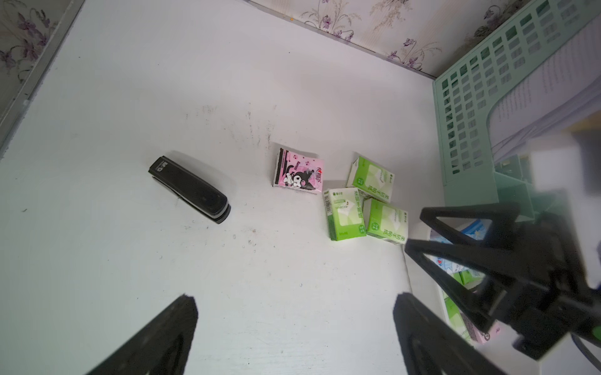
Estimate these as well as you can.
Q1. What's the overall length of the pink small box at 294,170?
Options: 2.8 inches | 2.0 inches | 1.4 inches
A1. 2.8 inches

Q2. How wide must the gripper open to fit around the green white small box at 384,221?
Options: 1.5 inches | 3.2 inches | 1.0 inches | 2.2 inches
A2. 2.2 inches

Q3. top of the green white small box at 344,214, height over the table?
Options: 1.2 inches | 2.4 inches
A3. 1.2 inches

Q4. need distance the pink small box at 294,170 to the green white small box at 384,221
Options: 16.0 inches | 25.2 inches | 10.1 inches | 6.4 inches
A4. 6.4 inches

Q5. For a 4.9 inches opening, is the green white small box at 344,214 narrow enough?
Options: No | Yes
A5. Yes

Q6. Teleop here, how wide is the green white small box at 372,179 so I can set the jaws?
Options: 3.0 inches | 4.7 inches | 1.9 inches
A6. 3.0 inches

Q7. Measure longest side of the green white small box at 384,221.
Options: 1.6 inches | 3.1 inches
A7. 3.1 inches

